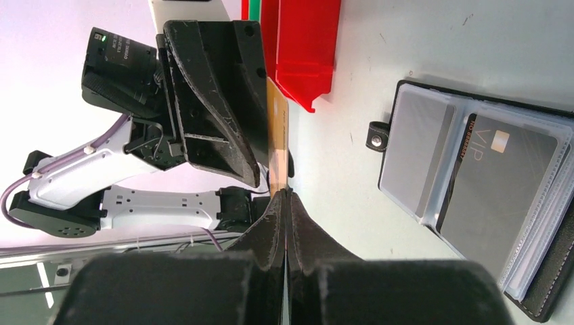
Figure out whether the black card holder near 415,156 or the spot at pixel 521,294 is nearer the camera.
the spot at pixel 521,294
Do you think the spot at pixel 84,235 or the spot at pixel 397,162 is closer to the camera?
the spot at pixel 397,162
How far from the camera would you say the spot at pixel 445,285 is?
about 3.1 cm
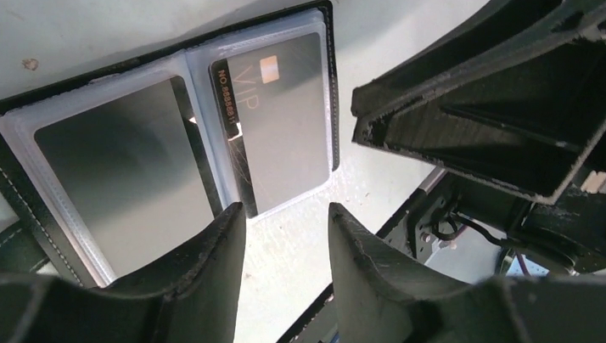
Figure out whether the grey card marked VIP near 284,126 or the spot at pixel 101,174 is nearer the camera.
the spot at pixel 101,174
Do you think the spot at pixel 417,287 or the spot at pixel 424,160 is closer to the camera?
the spot at pixel 417,287
How far from the camera would you say the spot at pixel 30,202 is?
about 11.9 cm
